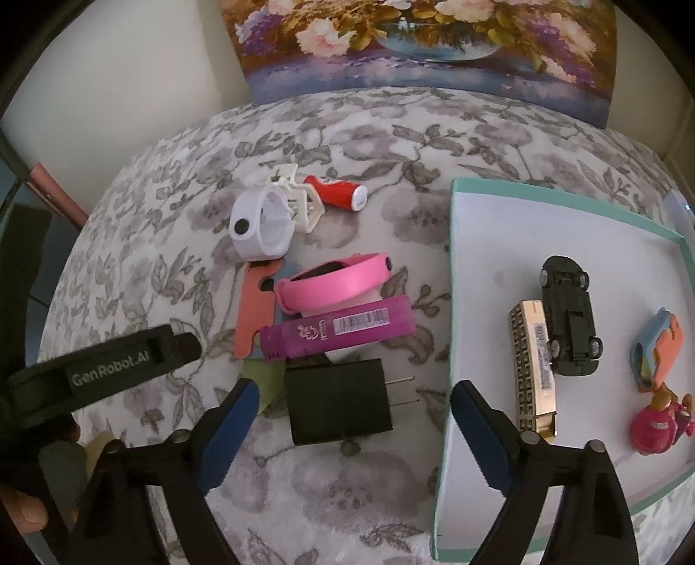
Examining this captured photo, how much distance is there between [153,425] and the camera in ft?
0.55

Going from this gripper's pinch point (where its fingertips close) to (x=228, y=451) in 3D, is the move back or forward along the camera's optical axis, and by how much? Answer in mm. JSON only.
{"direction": "back", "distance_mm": 55}

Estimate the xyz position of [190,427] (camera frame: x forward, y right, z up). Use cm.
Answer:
(16.2, -12.5, -9.3)

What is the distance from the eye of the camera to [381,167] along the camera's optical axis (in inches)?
8.54

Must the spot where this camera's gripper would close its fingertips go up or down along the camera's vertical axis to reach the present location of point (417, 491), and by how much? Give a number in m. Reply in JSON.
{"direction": "down", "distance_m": 0.070}

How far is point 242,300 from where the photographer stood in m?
0.17

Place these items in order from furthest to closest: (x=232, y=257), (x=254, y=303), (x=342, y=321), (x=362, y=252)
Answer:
(x=232, y=257), (x=362, y=252), (x=254, y=303), (x=342, y=321)

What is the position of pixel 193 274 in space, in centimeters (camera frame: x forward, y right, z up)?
(21.8, -14.9, 3.0)

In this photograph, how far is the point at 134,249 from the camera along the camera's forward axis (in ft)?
0.87

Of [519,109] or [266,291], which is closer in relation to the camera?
[266,291]

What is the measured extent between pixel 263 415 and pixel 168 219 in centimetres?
27.2

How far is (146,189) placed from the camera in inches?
13.12

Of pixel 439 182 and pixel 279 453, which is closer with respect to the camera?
pixel 279 453

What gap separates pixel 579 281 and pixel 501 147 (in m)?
0.17

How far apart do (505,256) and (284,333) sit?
153mm

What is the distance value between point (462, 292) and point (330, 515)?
0.16 meters

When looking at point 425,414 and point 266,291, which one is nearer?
point 425,414

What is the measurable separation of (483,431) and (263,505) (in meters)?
0.15

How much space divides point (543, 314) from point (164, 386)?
0.28 m

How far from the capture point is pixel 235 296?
0.647 ft

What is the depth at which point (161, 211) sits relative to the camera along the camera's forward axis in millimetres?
283

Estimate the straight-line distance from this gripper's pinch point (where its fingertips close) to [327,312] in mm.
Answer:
37

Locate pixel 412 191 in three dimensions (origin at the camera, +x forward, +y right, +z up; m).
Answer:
(0.201, 0.049, 0.094)

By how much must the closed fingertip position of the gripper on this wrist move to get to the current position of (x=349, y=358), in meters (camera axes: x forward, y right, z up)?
(0.019, -0.002, 0.007)

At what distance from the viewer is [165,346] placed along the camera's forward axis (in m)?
0.09

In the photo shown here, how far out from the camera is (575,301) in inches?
4.64

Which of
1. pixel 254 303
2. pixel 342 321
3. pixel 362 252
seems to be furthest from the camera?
pixel 362 252
